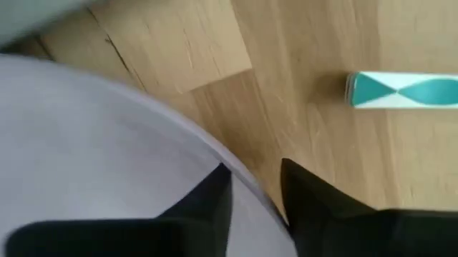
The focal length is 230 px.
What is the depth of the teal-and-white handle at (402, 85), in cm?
9.5
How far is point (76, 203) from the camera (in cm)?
13.9
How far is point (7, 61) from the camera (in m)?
0.099
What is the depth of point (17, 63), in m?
0.099
